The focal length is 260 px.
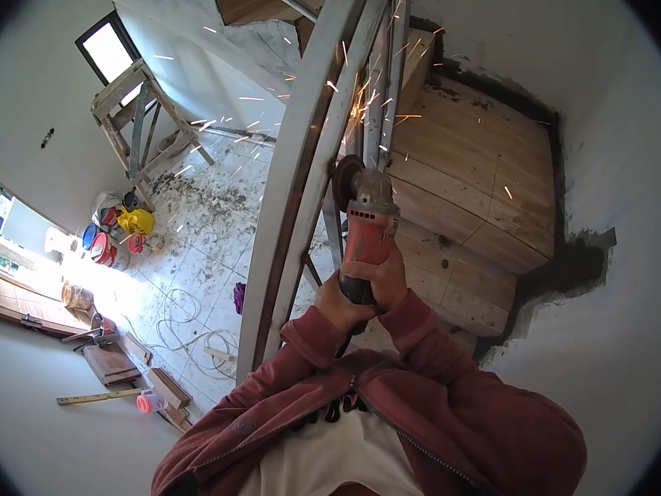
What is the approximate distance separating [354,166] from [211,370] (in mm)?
1844

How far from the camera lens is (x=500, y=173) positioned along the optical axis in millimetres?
780

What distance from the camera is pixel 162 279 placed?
1.932 meters

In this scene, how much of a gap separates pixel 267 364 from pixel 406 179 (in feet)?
2.290

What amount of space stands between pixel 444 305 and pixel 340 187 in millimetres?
722

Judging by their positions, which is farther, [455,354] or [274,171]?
[455,354]

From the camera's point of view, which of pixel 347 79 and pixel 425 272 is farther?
pixel 425 272

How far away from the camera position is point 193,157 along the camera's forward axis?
2437 mm

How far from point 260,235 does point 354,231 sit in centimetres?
13.3

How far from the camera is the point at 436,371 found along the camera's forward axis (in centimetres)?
30.4

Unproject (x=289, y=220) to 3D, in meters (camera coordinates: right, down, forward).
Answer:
(-0.046, -0.031, 0.284)

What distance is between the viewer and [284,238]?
293mm

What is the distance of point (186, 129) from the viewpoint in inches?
74.49

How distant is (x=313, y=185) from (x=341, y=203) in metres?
0.051

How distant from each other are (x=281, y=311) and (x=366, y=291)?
17.6 cm

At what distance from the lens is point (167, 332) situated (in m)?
1.759

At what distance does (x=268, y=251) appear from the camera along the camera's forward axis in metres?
0.285

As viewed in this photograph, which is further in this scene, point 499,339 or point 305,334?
point 499,339

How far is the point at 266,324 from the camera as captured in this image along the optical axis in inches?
13.66

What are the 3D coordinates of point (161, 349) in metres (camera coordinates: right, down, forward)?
(-1.456, 0.877, 1.711)

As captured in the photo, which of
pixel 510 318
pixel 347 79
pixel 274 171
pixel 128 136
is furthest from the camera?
pixel 128 136

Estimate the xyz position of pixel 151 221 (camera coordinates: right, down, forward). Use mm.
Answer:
(-1803, -272, 2091)

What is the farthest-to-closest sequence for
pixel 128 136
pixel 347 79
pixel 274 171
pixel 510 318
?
1. pixel 128 136
2. pixel 510 318
3. pixel 347 79
4. pixel 274 171
